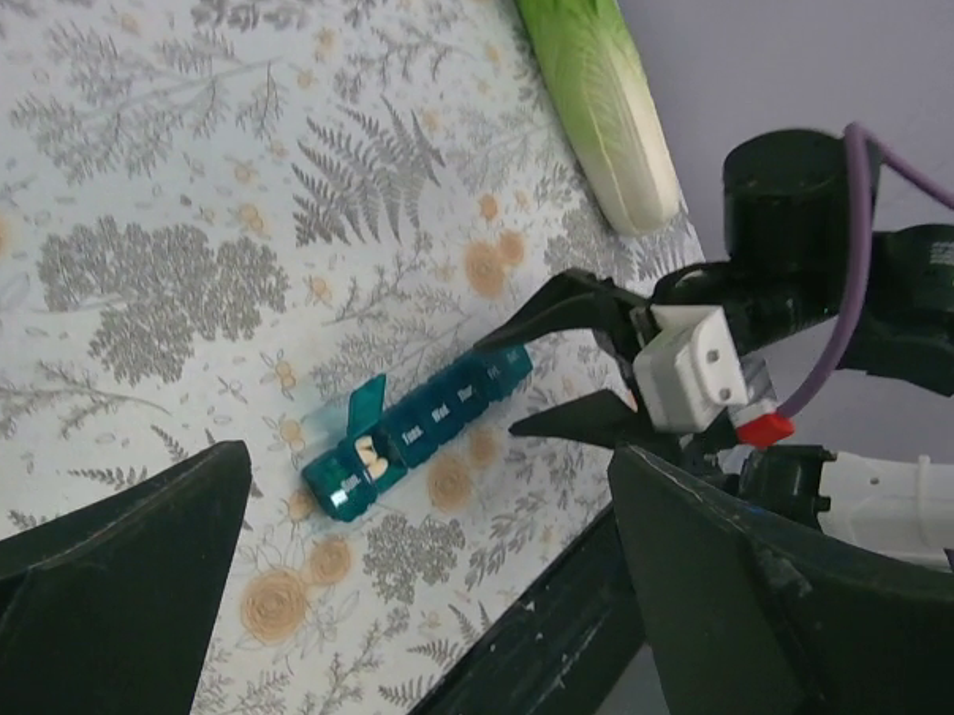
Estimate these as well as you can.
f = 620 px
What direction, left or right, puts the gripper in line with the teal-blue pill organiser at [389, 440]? left
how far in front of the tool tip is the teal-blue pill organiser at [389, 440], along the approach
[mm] 136 mm
